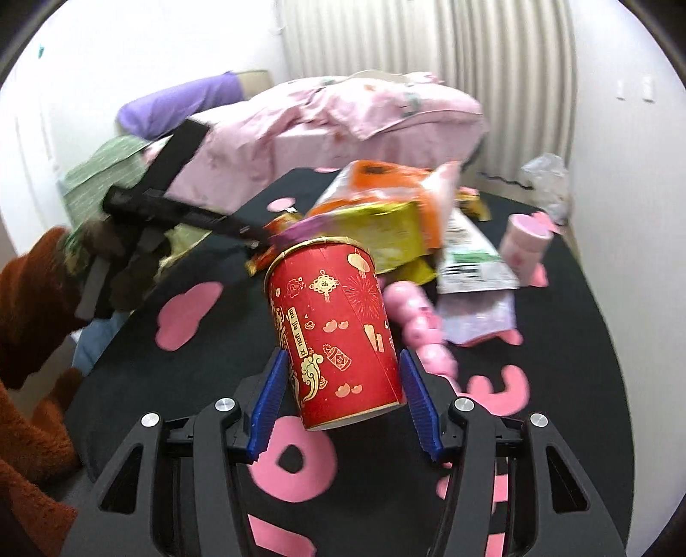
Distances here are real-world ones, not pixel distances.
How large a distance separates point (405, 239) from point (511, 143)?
2.158m

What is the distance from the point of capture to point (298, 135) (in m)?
0.601

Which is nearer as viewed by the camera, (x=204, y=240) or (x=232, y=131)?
(x=204, y=240)

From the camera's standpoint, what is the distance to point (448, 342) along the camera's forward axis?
20.4cm

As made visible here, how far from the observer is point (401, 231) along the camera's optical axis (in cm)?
20.5

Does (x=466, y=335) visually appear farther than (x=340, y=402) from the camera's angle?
Yes

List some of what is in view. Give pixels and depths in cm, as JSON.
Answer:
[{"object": "red paper cup", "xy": [335, 330], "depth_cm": 11.6}, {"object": "small pink cup", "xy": [525, 248], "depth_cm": 22.4}]

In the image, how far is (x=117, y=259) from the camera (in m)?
0.177

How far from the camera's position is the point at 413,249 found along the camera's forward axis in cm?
21.1

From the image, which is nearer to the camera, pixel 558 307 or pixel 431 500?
pixel 431 500

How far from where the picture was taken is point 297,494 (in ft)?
0.405

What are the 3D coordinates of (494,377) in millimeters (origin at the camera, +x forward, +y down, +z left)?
(176, 70, -119)

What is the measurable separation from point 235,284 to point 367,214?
0.498 ft

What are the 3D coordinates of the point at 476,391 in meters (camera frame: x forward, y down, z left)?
(0.169, 0.077, -0.099)

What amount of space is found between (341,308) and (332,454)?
0.322 feet

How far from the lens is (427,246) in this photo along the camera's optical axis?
21.9cm

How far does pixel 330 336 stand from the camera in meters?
0.115

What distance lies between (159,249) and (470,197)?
39.9cm
